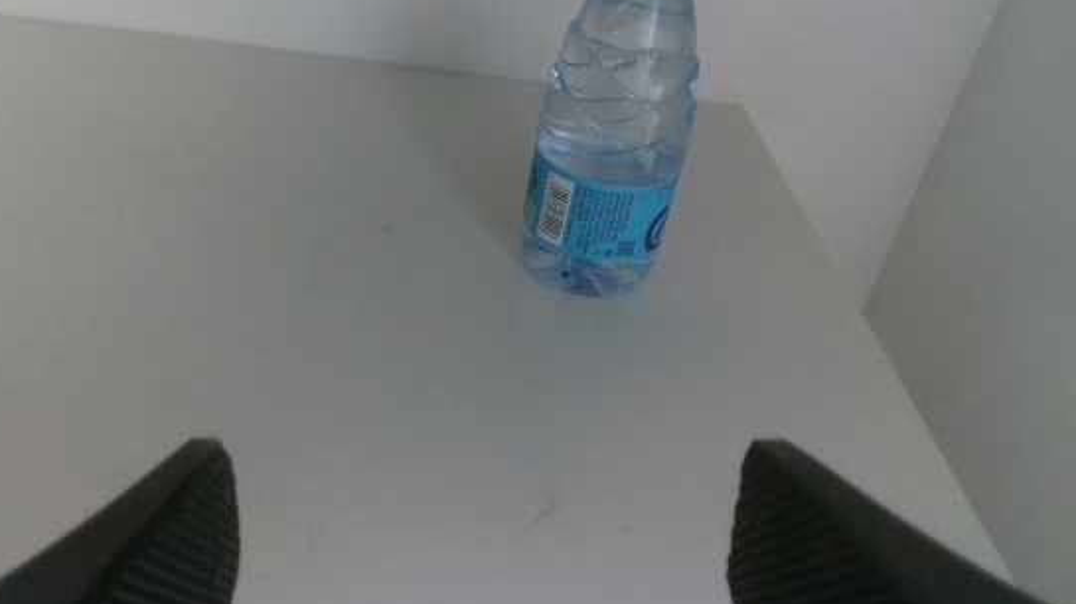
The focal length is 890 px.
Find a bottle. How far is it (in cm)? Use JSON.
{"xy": [616, 115], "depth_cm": 36.7}
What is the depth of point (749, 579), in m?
0.112
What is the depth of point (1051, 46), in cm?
52.5
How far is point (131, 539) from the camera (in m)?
0.087
